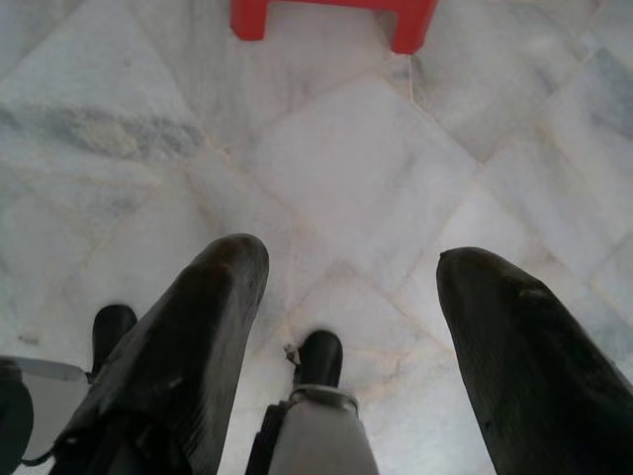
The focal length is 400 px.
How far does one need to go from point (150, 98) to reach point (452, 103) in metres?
0.53

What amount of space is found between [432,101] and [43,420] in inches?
27.39

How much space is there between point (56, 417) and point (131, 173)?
1.391ft

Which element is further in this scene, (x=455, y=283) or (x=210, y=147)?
(x=210, y=147)

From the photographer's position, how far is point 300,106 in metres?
0.69

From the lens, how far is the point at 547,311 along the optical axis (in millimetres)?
65

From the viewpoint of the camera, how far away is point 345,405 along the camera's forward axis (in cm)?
35.7

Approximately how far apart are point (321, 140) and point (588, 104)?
50.3 centimetres

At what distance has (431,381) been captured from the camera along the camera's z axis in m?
0.65

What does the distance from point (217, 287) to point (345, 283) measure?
60.5 cm

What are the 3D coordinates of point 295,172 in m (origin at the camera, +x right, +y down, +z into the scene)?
(-0.025, -0.103, 0.679)

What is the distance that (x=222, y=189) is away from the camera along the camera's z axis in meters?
0.67

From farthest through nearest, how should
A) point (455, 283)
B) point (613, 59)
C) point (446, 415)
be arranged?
point (613, 59), point (446, 415), point (455, 283)

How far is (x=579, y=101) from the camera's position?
0.72 meters

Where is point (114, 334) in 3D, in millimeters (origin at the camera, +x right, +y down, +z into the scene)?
(-302, 158, 613)

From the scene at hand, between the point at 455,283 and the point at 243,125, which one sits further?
the point at 243,125

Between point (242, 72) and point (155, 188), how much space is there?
0.820ft

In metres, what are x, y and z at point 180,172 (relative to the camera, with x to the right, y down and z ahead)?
(-0.218, -0.101, 0.670)

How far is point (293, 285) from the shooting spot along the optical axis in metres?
0.66

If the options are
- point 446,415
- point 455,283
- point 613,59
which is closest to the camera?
point 455,283

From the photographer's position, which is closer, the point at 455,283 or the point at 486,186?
the point at 455,283

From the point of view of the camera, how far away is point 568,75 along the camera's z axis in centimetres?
72.4

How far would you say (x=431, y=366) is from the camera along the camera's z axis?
0.66 metres
